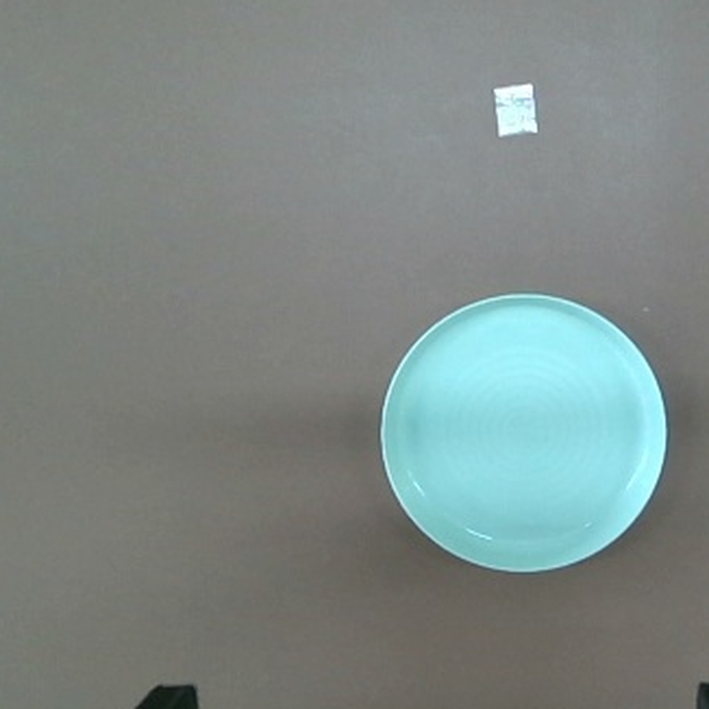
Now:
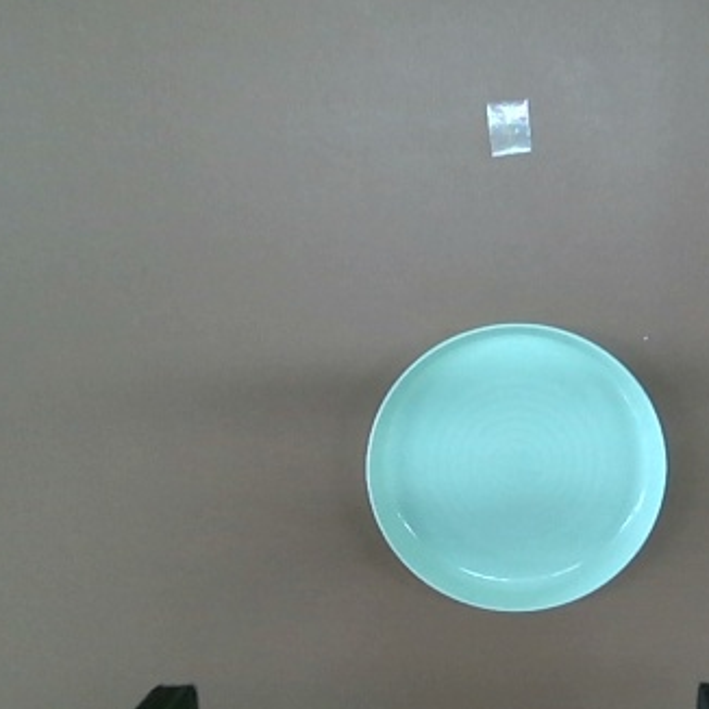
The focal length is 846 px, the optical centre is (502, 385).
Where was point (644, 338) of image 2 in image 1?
[644, 309]
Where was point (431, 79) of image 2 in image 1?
[443, 64]
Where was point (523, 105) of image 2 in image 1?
[528, 89]
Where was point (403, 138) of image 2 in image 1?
[416, 119]
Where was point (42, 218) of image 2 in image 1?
[77, 196]
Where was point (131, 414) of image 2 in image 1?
[158, 382]
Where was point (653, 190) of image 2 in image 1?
[652, 168]
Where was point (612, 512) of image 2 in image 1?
[614, 476]
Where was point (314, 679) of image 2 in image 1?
[329, 638]
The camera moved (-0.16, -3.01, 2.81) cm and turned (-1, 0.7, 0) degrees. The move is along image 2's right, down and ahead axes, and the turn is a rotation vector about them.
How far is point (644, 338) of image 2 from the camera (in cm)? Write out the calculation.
Same point in image 1: (644, 309)
Lens distortion: small
Without the rotation = (644, 309) rotated by (1, -0.7, 0) degrees = (634, 294)
Shift in y = 294 - 338 = -44 px
Pixels from centre = 294 - 385 = -91 px
Depth = (focal length * move down - pixels from centre * move ahead) / shift = (846 * (-3.01) - (-91) * 2.81) / (-44) = (-2546.46 - (-255.71)) / (-44) = -2290.75 / (-44) = 52.1 cm
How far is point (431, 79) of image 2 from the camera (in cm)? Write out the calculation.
Same point in image 1: (443, 64)
Lens distortion: small
Without the rotation = (443, 64) rotated by (1, -0.7, 0) degrees = (432, 47)
Shift in y = 47 - 79 = -32 px
Pixels from centre = 47 - 385 = -338 px
Depth = (focal length * move down - pixels from centre * move ahead) / shift = (846 * (-3.01) - (-338) * 2.81) / (-32) = (-2546.46 - (-949.78)) / (-32) = -1596.68 / (-32) = 49.9 cm
